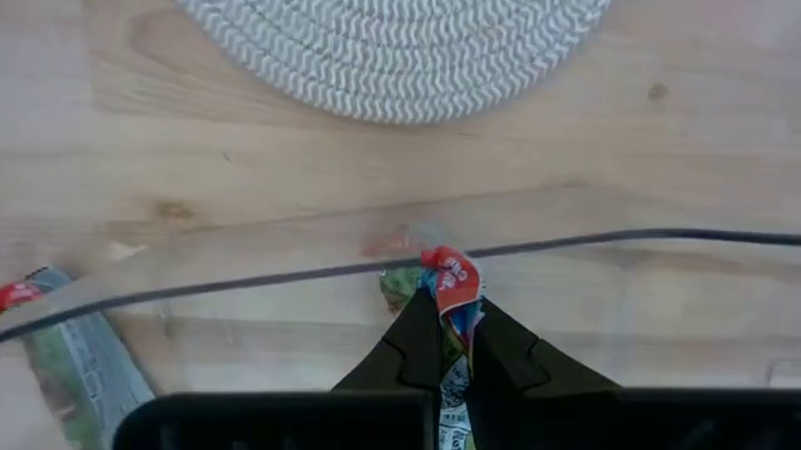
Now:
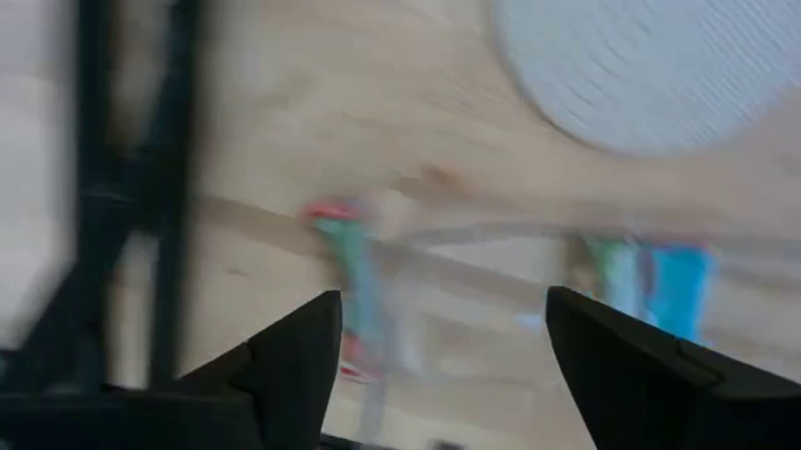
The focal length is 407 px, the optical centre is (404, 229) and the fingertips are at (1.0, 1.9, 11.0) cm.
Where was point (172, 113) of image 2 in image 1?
out of view
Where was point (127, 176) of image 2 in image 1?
out of view
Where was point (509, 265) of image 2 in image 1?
[303, 311]
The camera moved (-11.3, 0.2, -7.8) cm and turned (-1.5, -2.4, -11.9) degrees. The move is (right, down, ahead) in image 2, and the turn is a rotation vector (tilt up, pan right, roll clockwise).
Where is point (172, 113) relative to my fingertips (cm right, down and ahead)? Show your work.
In image 1: out of view, so can't triangulate
Depth by eye ≈ 24.4 cm
Right of the camera ≈ -14.1 cm
Down from the camera ≈ -7.1 cm
Offset = (right, down, depth) - fingertips = (-14.1, -7.1, 24.4) - (1.0, 1.9, 11.0) = (-15.1, -9.0, 13.4) cm
If I closed now, would that point be between the fingertips? no
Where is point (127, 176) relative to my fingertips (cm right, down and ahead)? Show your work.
In image 1: out of view, so can't triangulate
Depth by eye ≈ 25.7 cm
Right of the camera ≈ -17.7 cm
Down from the camera ≈ -3.4 cm
Offset = (right, down, depth) - fingertips = (-17.7, -3.4, 25.7) - (1.0, 1.9, 11.0) = (-18.7, -5.3, 14.7) cm
If I closed now, would that point be between the fingertips? no
